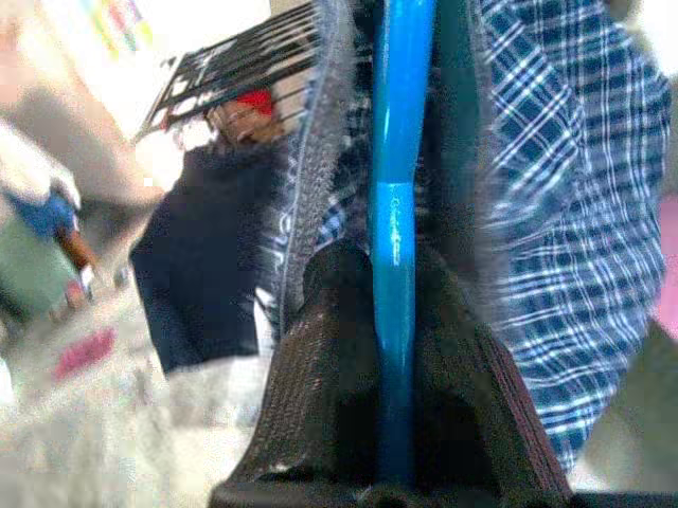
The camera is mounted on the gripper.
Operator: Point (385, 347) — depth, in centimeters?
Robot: 6.5 centimeters
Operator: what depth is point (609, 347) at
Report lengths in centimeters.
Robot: 15.6 centimeters
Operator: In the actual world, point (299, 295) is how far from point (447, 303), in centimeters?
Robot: 3.2 centimeters
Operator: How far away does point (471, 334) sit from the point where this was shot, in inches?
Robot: 2.4 inches
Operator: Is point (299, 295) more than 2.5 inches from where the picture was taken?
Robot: yes
